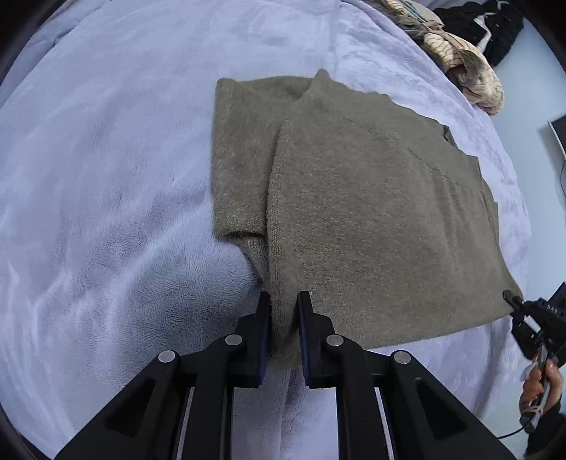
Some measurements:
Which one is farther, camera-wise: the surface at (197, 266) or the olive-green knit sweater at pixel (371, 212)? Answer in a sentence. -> Looking at the surface at (197, 266) and the olive-green knit sweater at pixel (371, 212), the one further back is the olive-green knit sweater at pixel (371, 212).
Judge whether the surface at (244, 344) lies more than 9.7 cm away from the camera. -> no
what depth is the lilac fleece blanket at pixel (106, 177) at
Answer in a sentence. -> The depth at the lilac fleece blanket at pixel (106, 177) is 11.7 cm.
